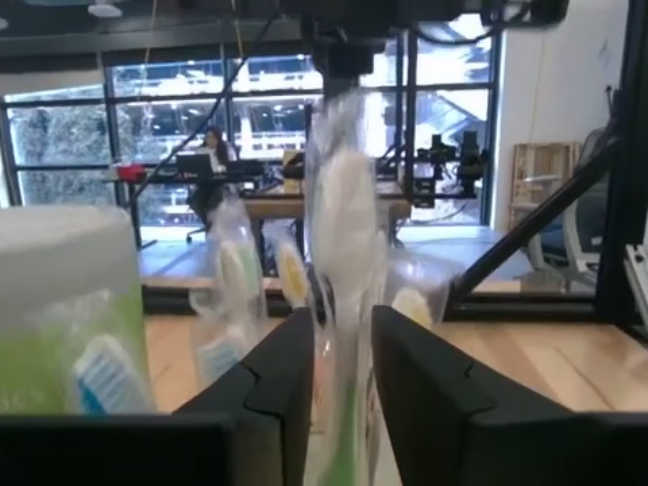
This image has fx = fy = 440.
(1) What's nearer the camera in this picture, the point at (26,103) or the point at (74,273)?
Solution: point at (74,273)
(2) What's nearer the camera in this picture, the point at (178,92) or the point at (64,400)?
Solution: point at (64,400)
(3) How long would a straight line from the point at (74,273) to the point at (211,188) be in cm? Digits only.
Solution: 387
